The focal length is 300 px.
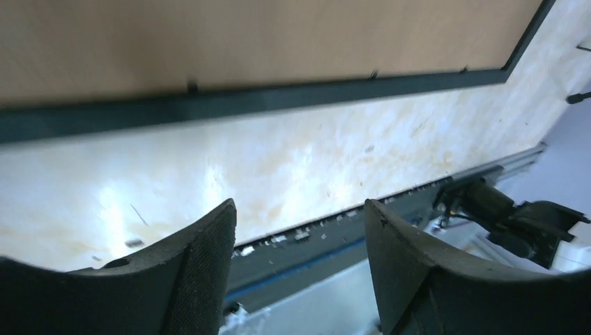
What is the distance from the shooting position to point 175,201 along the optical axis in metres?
0.189

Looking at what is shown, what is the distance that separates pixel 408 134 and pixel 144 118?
239 mm

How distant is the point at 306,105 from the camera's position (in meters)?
0.199

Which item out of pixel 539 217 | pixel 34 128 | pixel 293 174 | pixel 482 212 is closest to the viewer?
pixel 34 128

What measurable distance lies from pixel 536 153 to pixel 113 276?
0.817 meters

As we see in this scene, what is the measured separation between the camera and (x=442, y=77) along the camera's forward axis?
0.267 meters

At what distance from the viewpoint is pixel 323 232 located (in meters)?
0.323

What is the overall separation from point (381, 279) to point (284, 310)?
30.7 centimetres

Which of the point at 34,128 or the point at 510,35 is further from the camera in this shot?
the point at 510,35

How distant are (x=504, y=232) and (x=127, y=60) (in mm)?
496

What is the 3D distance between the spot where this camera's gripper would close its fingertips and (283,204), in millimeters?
108

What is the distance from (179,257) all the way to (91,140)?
0.316 ft

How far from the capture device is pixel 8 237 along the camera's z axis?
5.73 inches

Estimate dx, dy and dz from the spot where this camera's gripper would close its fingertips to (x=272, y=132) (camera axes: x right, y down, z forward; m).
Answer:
(-0.018, -0.043, 0.050)

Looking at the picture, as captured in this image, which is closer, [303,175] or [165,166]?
[165,166]

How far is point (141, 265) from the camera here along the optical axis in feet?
0.225

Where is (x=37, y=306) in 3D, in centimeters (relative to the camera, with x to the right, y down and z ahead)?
(-3.5, 1.8, 3.9)

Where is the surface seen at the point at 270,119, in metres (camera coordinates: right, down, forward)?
(-0.019, -0.030, 0.191)

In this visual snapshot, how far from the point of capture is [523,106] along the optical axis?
1.420 ft

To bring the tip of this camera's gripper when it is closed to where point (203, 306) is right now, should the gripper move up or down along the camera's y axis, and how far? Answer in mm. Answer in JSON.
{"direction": "down", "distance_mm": 25}

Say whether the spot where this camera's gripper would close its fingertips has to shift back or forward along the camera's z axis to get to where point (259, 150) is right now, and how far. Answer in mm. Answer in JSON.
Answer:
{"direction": "forward", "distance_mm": 53}

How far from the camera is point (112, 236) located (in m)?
0.179

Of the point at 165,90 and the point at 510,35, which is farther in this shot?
the point at 510,35

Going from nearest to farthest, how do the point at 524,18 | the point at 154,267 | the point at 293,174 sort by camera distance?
1. the point at 154,267
2. the point at 293,174
3. the point at 524,18

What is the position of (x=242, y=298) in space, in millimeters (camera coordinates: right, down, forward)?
(-59, 132, 303)

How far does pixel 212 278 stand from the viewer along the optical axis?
0.105 metres

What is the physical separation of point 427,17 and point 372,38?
2.03 inches
